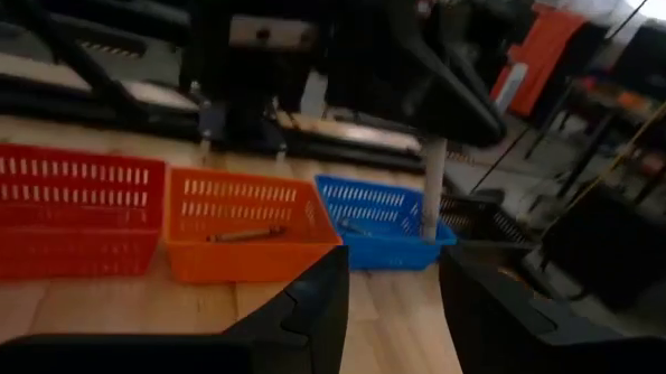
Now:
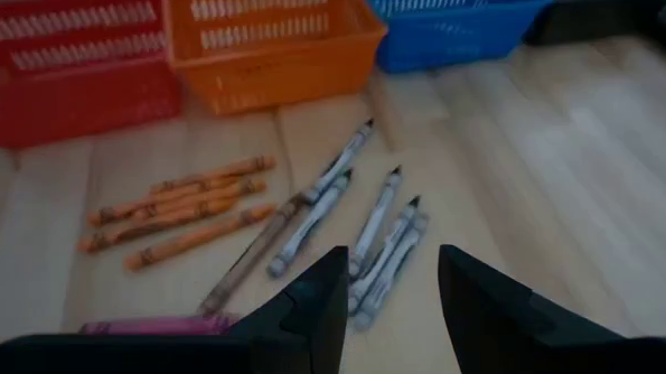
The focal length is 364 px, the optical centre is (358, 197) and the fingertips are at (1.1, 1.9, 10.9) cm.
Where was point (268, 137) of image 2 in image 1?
[224, 308]
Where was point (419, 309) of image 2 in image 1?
out of view
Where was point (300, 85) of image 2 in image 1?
[262, 270]
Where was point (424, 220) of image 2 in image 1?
out of view
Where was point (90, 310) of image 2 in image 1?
out of view
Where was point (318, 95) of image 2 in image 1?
[273, 279]
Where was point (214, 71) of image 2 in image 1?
[197, 251]
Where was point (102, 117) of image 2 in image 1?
[69, 266]
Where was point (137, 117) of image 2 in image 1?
[102, 271]
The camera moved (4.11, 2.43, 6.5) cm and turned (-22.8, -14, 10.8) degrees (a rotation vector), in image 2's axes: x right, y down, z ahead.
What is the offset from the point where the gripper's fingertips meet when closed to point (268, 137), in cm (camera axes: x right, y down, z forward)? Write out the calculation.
In image 1: (224, 308)
Lens distortion: small
Corrected for the turn = (224, 308) rotated by (22.8, 14, -10.8) degrees = (330, 171)
Parallax in x = 330 - 268 = 62 px
Pixels from centre = 330 - 358 = -28 px
Depth = (focal length · move right - pixels from centre · move ahead) / parallax = (364 · 4.11 - (-28) · 6.5) / 62 = (1496.04 - (-182)) / 62 = 1678.04 / 62 = 27.1 cm
Right of the camera = (x - centre x) · depth / focal length = (268 - 358) · 27.1 / 364 = -6.7 cm
Down from the camera = (y - centre y) · depth / focal length = (137 - 197) · 27.1 / 364 = -4.5 cm
Offset = (right, down, depth) - fingertips = (-6.7, -4.5, 27.1) - (1.1, 1.9, 10.9) = (-7.8, -6.4, 16.2) cm
Between the fingers? no
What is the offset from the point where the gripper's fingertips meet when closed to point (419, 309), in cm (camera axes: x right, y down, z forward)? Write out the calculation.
In image 1: out of view, so can't triangulate
Depth ≈ 20.2 cm
Right of the camera = (x - centre x) · depth / focal length = (419 - 358) · 20.2 / 364 = 3.4 cm
Down from the camera = (y - centre y) · depth / focal length = (309 - 197) · 20.2 / 364 = 6.2 cm
Offset = (right, down, depth) - fingertips = (3.4, 6.2, 20.2) - (1.1, 1.9, 10.9) = (2.3, 4.3, 9.3) cm
Between the fingers? no
